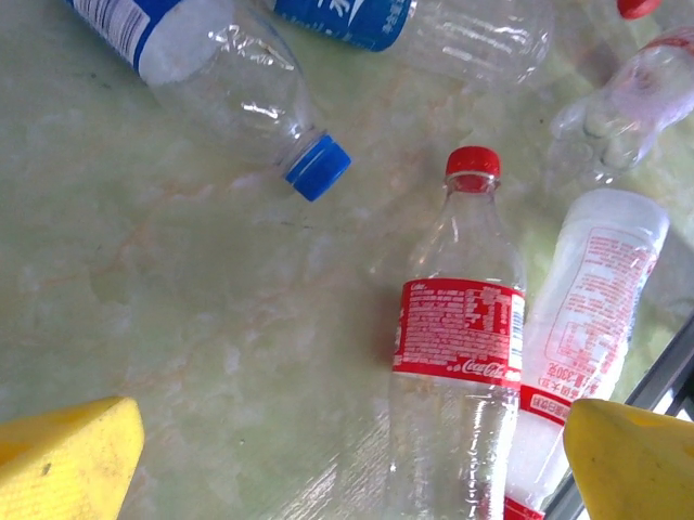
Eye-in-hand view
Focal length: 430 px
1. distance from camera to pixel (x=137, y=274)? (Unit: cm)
19.9 centimeters
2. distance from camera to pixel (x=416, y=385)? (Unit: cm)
19.5 centimeters
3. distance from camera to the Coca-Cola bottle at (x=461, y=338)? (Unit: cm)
18.6 centimeters
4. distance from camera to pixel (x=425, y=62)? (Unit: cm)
27.6 centimeters
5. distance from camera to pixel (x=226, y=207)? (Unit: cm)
22.1 centimeters
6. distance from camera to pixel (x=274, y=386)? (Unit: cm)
21.2 centimeters
